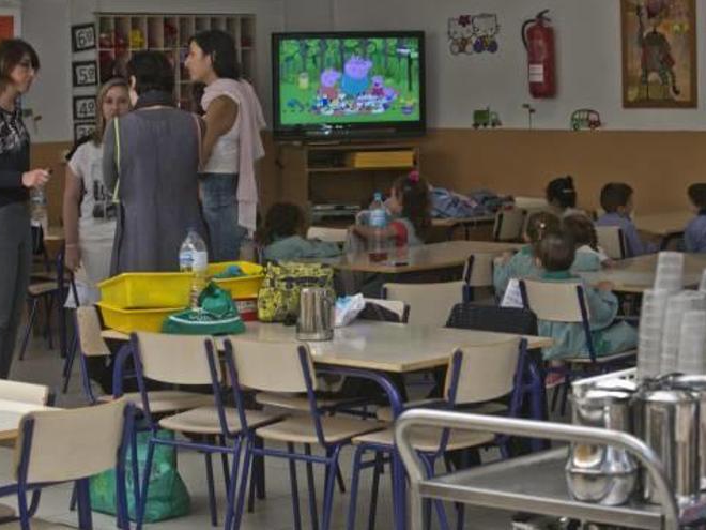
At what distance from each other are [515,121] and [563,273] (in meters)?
6.00

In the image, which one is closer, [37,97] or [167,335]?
[167,335]

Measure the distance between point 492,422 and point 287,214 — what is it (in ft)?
20.2

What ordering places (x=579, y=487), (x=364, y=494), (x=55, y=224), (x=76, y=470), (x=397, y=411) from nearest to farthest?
(x=579, y=487) → (x=76, y=470) → (x=397, y=411) → (x=364, y=494) → (x=55, y=224)

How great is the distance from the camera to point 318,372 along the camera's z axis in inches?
249

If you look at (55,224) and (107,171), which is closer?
(107,171)

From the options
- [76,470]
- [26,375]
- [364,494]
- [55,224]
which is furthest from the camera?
[55,224]

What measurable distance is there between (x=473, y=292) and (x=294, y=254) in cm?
97

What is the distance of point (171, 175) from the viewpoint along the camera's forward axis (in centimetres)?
786

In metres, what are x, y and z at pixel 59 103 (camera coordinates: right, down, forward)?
(-2.09, -1.15, 13.05)

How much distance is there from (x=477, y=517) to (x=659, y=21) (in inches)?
260

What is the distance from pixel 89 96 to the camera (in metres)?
13.2

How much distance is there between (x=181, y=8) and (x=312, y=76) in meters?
1.15

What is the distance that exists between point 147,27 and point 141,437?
741 cm

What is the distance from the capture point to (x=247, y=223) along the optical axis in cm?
858

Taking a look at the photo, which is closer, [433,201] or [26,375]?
[26,375]

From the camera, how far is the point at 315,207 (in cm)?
1443

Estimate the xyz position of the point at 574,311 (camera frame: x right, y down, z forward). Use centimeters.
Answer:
(98, 20, 801)

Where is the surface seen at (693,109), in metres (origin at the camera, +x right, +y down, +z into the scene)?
(2.38, -1.08, 12.68)

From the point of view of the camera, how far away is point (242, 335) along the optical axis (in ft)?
22.0

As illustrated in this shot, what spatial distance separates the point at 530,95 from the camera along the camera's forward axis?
13934mm

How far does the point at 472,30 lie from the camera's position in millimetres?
14381

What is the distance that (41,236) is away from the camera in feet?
37.7
